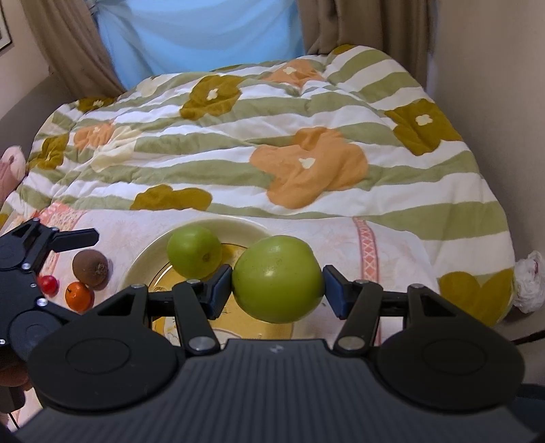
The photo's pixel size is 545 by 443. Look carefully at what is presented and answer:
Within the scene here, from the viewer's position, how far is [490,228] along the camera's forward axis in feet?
1.22

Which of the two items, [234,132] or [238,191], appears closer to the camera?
[238,191]

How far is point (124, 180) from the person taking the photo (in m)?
0.72

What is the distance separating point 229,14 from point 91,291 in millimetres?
1349

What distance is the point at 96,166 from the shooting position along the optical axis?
30.17 inches

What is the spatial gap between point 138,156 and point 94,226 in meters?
0.47

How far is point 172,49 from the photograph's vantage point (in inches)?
45.37

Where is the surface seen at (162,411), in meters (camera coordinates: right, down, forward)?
(-0.021, 0.038, 0.033)

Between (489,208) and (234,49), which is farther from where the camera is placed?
(234,49)

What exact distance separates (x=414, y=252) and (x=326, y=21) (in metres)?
0.97

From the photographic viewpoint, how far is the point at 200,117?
784mm

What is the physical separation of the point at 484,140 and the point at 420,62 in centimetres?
53.9

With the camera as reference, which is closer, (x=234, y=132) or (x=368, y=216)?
(x=368, y=216)

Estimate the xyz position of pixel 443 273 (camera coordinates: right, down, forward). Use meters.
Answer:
(0.308, 0.117, 0.383)

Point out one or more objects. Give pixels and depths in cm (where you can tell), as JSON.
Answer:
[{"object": "small red fruit", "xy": [47, 283]}, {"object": "striped flowered quilt", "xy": [273, 142], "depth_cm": 66.6}, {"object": "small orange fruit", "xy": [79, 296], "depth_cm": 23.3}, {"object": "bowl", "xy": [142, 262], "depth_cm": 24.6}, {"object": "white crumpled bag", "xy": [528, 286]}, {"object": "green apple", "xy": [194, 251], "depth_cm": 22.2}]

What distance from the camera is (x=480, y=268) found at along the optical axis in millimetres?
354

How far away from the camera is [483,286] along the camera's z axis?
0.34 metres

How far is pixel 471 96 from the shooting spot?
67.1 centimetres
